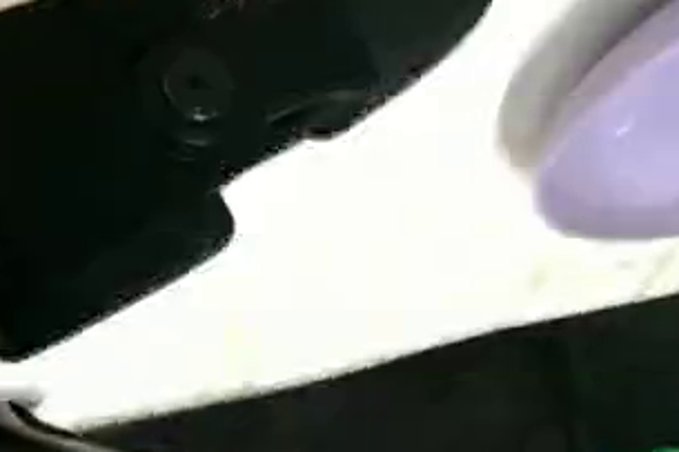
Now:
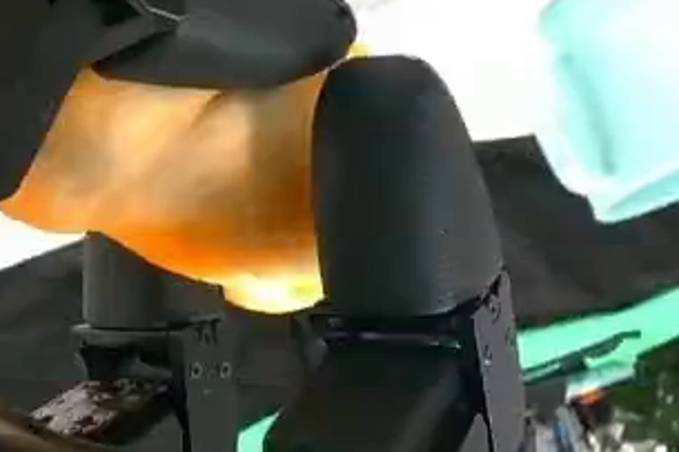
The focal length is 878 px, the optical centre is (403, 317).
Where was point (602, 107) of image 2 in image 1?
out of view
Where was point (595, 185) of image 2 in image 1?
out of view
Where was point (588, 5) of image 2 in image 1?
out of view
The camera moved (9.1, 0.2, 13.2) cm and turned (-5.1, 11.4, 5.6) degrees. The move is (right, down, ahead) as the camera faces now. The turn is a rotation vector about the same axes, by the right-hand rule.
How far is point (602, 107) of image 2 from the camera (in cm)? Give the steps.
In image 1: out of view, so can't triangulate
Depth by eye ≈ 37.4 cm
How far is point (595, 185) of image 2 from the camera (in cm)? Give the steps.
In image 1: out of view, so can't triangulate
Depth by eye ≈ 37.3 cm
